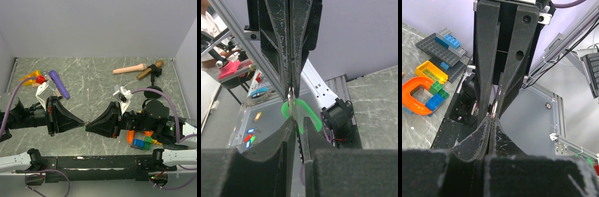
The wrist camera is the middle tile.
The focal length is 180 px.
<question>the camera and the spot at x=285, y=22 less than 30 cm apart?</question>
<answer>Yep</answer>
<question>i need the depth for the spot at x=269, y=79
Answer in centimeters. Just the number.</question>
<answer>79.4</answer>
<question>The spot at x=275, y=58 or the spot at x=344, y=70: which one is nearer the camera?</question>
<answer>spot at x=275, y=58</answer>
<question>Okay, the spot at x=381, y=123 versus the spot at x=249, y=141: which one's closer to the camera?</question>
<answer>spot at x=381, y=123</answer>
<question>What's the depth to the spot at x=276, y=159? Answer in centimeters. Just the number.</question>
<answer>6.4</answer>
